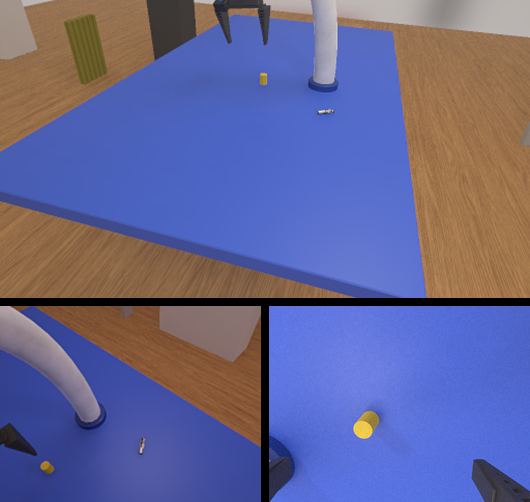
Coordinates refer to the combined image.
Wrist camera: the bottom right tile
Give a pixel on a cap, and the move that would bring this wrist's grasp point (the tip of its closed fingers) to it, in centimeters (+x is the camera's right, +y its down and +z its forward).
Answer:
[366, 425], offset (-2.5, -1.6, 9.5)

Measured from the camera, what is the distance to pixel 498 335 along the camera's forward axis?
0.193 m

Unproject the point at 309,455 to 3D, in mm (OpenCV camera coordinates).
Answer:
(-126, 72, 280)

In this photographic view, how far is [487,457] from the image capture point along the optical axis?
23.9 centimetres

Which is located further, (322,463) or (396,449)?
(322,463)

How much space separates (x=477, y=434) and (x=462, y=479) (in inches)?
2.64

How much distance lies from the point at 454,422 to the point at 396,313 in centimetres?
13.4

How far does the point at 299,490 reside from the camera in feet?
1.008

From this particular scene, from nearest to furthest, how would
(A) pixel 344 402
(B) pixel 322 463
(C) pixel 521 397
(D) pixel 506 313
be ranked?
(D) pixel 506 313
(C) pixel 521 397
(A) pixel 344 402
(B) pixel 322 463

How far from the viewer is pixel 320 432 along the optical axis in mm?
264

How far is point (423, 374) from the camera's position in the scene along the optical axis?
0.218 meters

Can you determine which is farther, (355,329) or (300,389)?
(300,389)

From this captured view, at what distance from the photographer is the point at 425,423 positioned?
0.776 feet

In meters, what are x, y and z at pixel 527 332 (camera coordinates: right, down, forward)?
(0.121, -0.067, 0.189)

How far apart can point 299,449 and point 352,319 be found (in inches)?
7.51

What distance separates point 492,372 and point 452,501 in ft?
0.578

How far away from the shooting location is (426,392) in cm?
22.4

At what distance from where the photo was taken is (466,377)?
0.211 metres
